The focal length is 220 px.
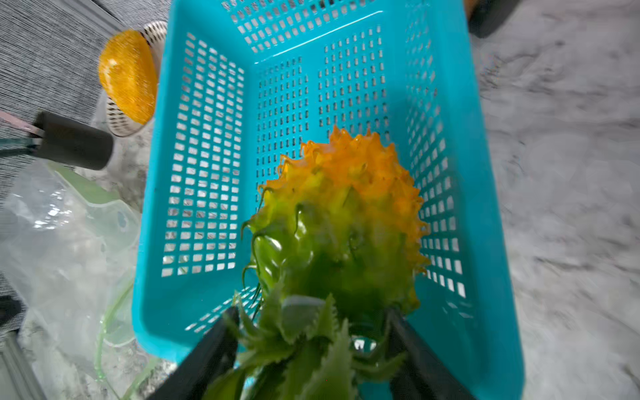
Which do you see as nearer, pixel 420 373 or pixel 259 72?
pixel 420 373

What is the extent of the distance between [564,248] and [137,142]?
0.60 meters

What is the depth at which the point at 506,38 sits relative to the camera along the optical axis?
200 mm

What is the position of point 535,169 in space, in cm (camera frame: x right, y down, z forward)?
(17.6, -1.8, 17.6)

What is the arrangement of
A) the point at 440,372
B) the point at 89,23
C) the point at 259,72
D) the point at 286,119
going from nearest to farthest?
the point at 440,372 < the point at 286,119 < the point at 259,72 < the point at 89,23

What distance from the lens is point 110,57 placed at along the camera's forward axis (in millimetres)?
352

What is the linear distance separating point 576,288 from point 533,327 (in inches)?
1.51

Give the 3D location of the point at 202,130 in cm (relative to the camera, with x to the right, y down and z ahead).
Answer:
(-10.6, -5.7, 21.6)

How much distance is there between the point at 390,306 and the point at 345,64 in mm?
226

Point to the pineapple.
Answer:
(342, 222)

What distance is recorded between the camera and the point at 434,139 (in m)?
0.14

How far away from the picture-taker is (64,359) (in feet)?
1.33

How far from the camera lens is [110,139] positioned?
461 millimetres

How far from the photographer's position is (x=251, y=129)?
0.27 metres

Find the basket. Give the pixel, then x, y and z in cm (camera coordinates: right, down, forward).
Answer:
(207,173), at (-10.2, -1.9, 21.8)

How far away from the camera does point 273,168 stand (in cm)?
25.0

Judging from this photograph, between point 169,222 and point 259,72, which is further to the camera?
point 259,72

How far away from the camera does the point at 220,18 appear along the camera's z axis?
8.86 inches

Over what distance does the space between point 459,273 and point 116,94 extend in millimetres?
494
